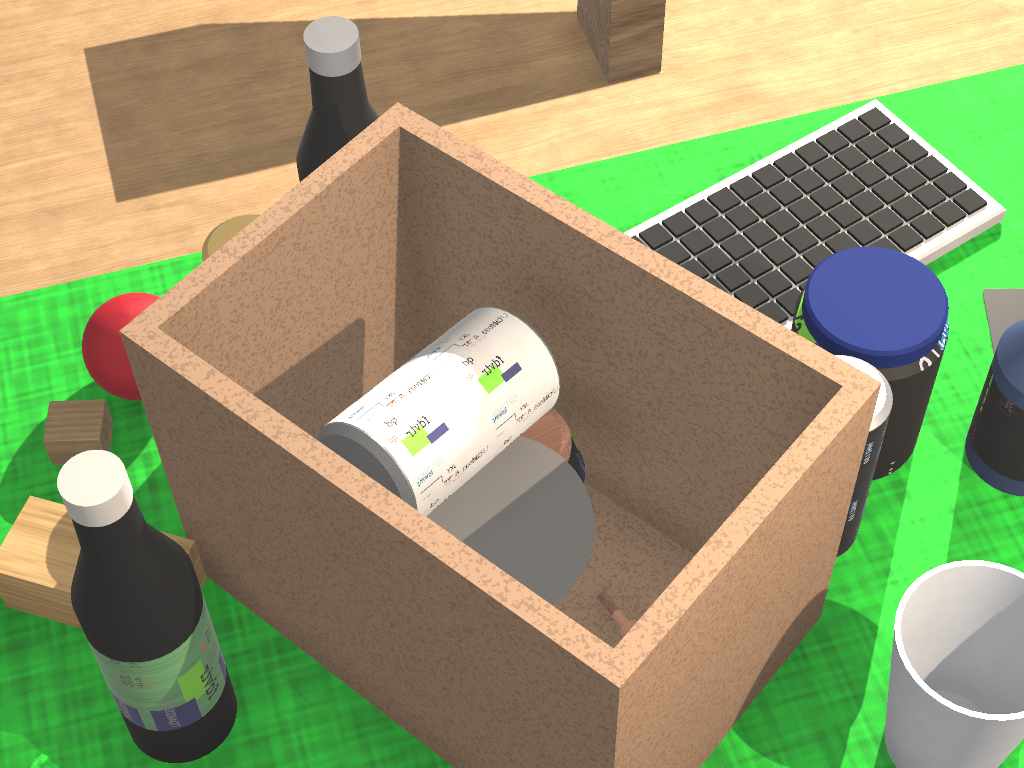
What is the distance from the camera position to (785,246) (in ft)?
3.612

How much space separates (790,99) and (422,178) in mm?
1684

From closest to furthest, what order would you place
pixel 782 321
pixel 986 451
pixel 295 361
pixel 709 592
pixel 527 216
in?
pixel 709 592, pixel 527 216, pixel 295 361, pixel 986 451, pixel 782 321

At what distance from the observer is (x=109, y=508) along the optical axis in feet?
2.425

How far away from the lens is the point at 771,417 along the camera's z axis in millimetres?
834

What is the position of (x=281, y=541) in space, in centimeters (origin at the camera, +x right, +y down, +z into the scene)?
(-11.6, 7.9, 84.9)

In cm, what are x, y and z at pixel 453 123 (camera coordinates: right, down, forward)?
(-8.6, -38.3, 247.8)

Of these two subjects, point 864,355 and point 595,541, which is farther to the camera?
point 595,541

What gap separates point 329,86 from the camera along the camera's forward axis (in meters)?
0.925

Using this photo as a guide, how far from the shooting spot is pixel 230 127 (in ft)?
8.141

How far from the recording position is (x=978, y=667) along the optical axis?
0.897 meters

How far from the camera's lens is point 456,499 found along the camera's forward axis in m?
0.887

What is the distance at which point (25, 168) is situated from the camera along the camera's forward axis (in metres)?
2.438

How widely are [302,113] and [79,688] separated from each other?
166.2 centimetres

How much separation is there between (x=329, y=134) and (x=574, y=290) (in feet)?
0.589

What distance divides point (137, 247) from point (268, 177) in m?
0.216

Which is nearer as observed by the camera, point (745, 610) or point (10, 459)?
point (745, 610)
